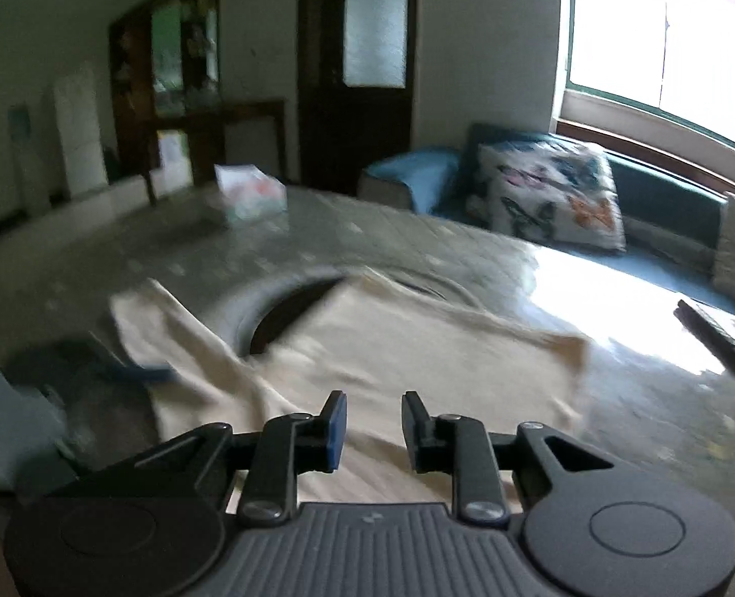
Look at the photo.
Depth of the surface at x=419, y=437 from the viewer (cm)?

The surface at x=419, y=437 sits about 9.5 cm away.

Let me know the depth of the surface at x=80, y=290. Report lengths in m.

It's about 0.450 m away.

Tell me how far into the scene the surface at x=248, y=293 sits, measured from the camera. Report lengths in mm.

446 mm or so.

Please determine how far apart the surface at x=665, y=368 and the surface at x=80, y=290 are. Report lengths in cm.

It's about 79.0 cm.

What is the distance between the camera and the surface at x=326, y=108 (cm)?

Estimated at 245.4 cm.

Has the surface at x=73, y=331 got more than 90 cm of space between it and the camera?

no

